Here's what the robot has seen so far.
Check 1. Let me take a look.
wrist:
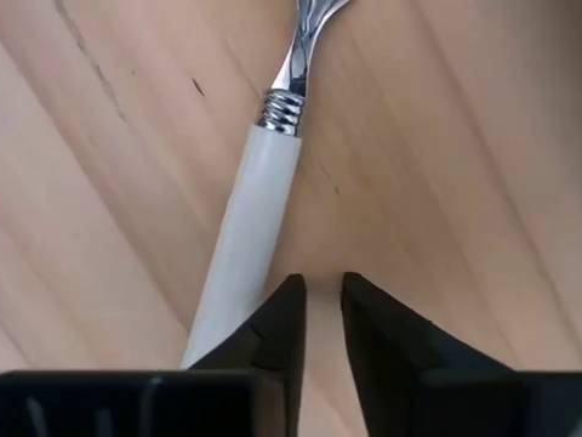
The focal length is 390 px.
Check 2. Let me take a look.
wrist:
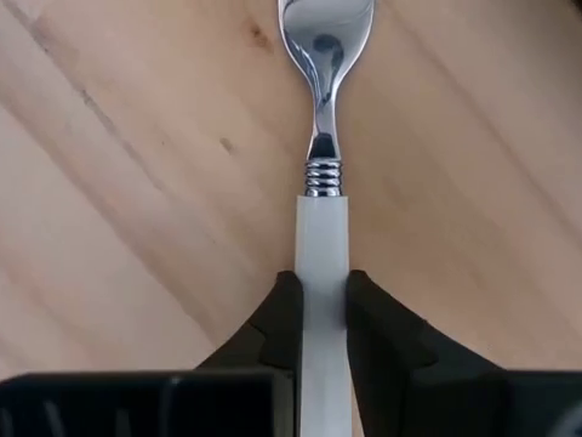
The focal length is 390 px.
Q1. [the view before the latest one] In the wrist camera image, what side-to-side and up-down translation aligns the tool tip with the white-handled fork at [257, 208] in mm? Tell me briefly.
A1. 19 mm to the left and 23 mm up.

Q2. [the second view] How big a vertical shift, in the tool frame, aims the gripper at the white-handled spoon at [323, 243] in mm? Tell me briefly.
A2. About 17 mm up.

